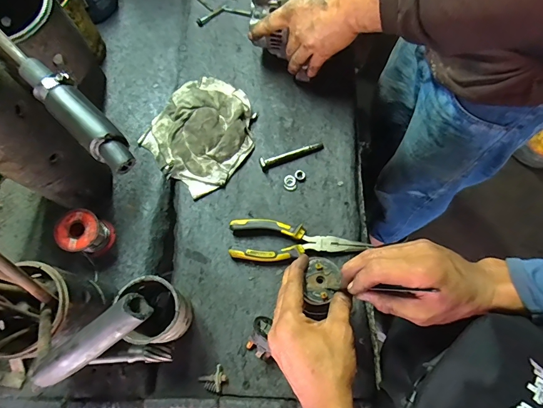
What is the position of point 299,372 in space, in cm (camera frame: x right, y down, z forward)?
(2.7, 16.5, 34.9)

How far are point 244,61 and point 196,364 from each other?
1.540 feet

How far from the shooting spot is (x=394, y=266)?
1.092 ft

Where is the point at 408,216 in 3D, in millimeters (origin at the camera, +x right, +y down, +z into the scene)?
(393, 35, 1023)

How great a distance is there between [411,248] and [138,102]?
460mm

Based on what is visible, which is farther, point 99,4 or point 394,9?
point 99,4

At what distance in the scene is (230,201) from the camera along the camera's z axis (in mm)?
529

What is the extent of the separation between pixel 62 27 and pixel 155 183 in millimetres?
227

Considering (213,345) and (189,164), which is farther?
(189,164)

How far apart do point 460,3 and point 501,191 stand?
1.349m

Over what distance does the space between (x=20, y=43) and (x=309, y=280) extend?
1.219 feet

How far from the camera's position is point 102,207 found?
19.91 inches

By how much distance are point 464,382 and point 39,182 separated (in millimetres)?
482

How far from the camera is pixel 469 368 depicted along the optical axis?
0.309m

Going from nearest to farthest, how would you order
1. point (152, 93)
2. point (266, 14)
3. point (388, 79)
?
point (266, 14) < point (152, 93) < point (388, 79)

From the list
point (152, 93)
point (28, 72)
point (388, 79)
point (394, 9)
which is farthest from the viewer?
point (388, 79)

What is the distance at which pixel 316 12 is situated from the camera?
45.0 centimetres

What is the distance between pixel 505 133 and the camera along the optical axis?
58.5 centimetres

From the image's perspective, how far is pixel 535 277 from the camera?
328 millimetres

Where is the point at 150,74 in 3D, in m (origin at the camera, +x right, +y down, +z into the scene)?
(-0.198, -0.212, 0.582)

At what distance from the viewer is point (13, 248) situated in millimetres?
491

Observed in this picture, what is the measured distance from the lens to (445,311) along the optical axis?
1.104 feet

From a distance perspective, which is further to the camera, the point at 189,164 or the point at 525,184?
the point at 525,184
